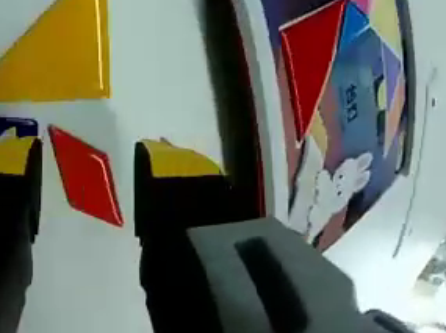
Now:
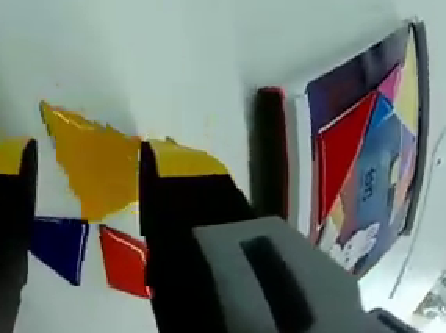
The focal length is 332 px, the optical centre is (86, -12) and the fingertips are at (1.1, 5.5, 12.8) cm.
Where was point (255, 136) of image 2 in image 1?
[210, 36]
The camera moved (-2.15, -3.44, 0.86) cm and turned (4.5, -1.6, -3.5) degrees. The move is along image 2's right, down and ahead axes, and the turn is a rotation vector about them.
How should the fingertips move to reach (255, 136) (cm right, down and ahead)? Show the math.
Same point in image 1: (210, 36)
Lens distortion: too large to triangulate
Depth by eye ≈ 13.4 cm
Right of the camera ≈ 8.2 cm
Down from the camera ≈ 7.2 cm
From the fingertips = (right, down, depth) - fingertips = (8.2, 7.2, 13.4) - (1.1, 5.5, 12.8) = (7.1, 1.7, 0.6) cm
Between the fingers? no
